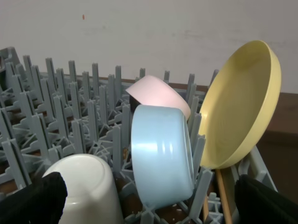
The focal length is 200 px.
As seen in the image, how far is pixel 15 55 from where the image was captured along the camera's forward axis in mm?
474

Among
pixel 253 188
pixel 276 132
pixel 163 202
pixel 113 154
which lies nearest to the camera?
pixel 253 188

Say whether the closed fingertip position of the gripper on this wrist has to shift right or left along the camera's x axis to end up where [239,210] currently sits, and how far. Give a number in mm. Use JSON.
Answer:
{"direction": "right", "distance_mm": 42}

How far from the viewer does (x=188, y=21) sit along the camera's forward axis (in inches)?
20.73

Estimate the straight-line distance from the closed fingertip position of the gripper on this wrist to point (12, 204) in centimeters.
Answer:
5.4

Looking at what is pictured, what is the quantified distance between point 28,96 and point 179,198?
0.268 meters

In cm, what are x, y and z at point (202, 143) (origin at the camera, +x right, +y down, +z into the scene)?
(6.4, 3.8, 24.4)

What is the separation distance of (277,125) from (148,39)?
0.386 meters

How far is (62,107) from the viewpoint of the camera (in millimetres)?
315

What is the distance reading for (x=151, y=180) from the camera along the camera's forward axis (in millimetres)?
179

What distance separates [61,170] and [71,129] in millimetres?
210

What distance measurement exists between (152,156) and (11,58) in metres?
0.456

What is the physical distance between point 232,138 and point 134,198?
0.498ft

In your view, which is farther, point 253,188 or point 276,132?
point 276,132

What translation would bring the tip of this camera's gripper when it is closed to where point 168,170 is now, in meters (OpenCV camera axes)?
(0.017, 0.019, 0.085)

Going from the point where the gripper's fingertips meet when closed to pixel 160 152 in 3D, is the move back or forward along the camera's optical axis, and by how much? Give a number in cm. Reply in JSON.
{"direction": "forward", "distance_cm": 8.6}

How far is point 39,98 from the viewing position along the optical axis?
1.414 ft

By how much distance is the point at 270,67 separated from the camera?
208 millimetres

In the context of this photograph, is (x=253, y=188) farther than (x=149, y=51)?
No

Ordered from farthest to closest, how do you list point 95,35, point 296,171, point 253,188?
point 95,35
point 296,171
point 253,188

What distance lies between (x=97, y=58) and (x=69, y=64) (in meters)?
0.144

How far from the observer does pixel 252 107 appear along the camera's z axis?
0.803 ft

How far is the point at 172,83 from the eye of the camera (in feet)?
2.017

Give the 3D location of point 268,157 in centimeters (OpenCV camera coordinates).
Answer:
(21.3, 8.0, 35.5)

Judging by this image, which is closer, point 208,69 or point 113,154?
point 113,154

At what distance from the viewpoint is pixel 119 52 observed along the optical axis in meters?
0.575

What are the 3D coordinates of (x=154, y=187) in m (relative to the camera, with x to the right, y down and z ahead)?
(0.005, 0.068, 0.181)
